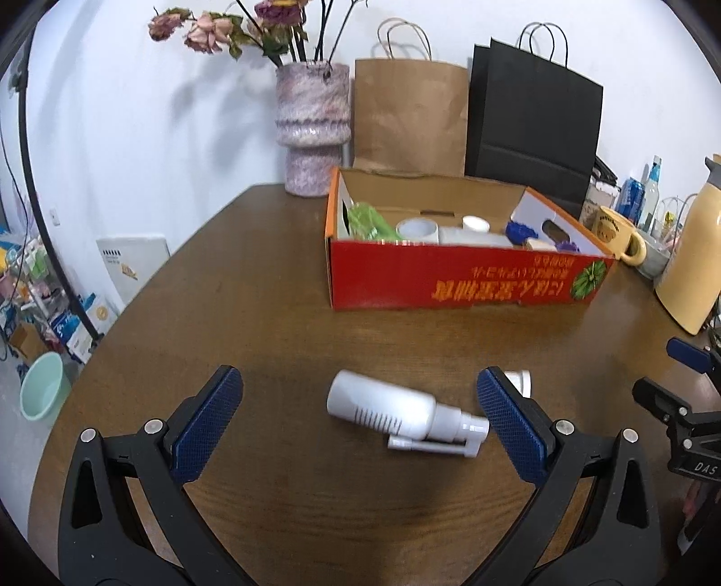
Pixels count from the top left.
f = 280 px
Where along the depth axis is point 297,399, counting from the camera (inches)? 6.7 inches
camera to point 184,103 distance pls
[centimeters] 43.4 centimeters
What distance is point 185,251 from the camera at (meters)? 0.312 meters
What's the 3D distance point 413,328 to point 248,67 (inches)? 22.6 inches
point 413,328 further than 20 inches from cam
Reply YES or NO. NO
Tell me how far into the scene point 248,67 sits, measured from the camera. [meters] 0.398 meters
